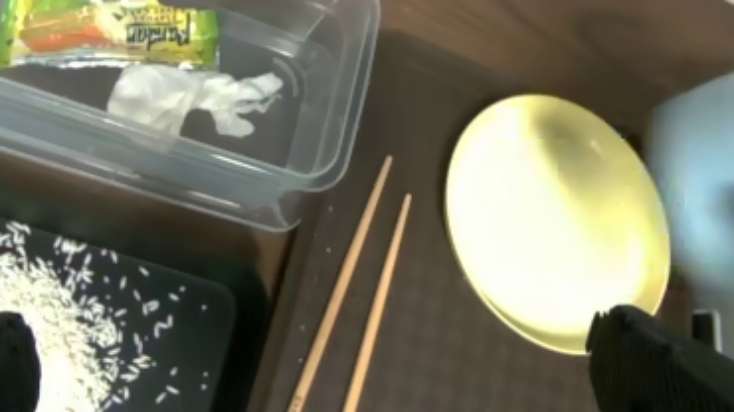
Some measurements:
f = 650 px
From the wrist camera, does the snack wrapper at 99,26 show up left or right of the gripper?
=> left
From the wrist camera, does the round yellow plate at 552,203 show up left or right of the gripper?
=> right
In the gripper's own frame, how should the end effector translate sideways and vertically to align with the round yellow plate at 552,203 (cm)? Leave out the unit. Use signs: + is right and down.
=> (18.2, 19.8)
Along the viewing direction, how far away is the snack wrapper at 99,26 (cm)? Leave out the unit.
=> 41.0
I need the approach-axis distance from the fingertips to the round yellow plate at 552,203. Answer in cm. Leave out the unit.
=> 33.2
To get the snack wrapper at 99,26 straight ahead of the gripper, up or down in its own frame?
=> down
